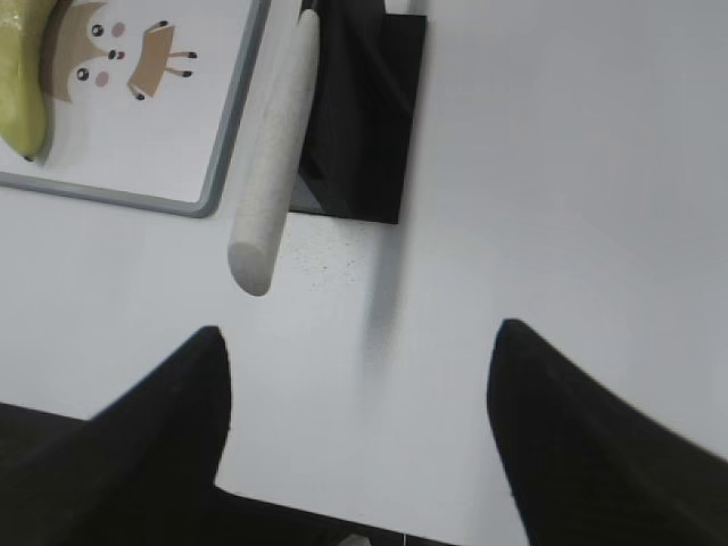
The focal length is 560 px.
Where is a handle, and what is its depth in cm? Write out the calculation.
Pixel: (264, 205)
Opposite edges: (256, 145), (299, 156)
Apparent size = √((299 − 256)² + (156 − 145)²) = 44 px
Physical size ≈ 1.9 cm
Depth = focal length × physical size / apparent size = 560 × 1.9 / 44 = 24.2 cm
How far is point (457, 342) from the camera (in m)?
0.35
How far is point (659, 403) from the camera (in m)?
0.33
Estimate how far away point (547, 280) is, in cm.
35.7
